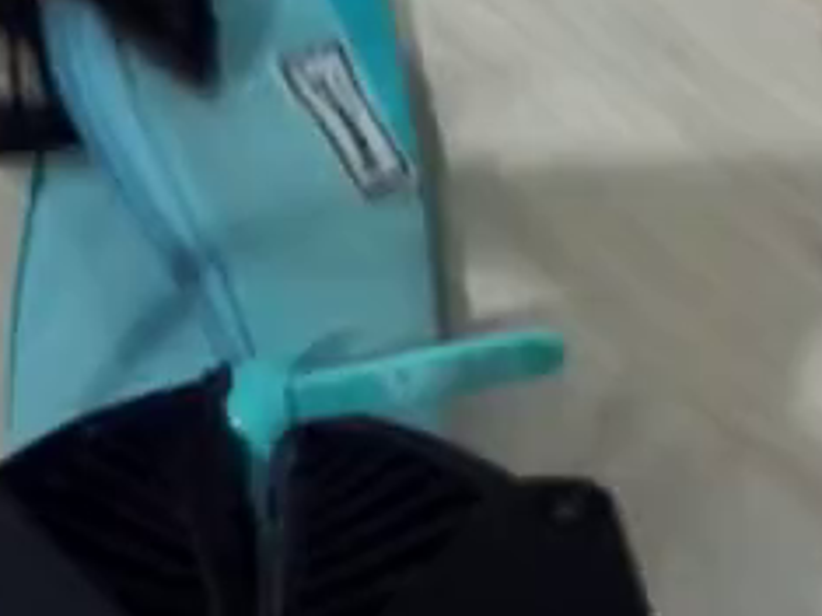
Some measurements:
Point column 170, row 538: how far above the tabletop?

0.187m

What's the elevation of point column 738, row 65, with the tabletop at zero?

0.000m

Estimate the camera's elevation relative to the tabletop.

0.305m

